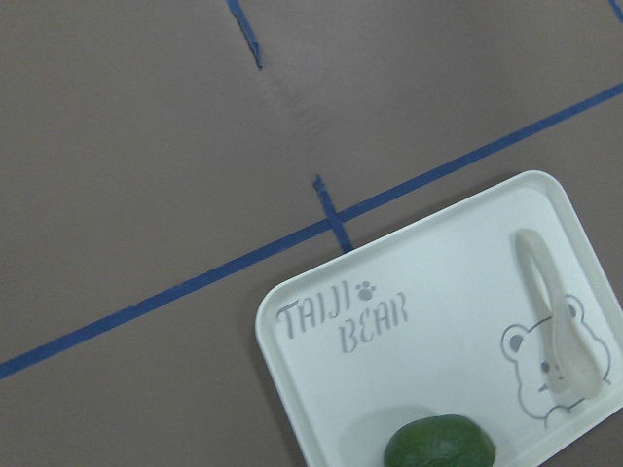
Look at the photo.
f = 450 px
The spot at <27, 445> closer than 24 centimetres to the lens? Answer yes or no.
No.
The spot at <104, 104> closer than 16 centimetres to the lens? Answer yes or no.
No.
The spot at <106, 195> closer than 20 centimetres to the lens? Answer yes or no.
No.
The spot at <303, 56> closer than 30 centimetres to the lens? Answer yes or no.
No.
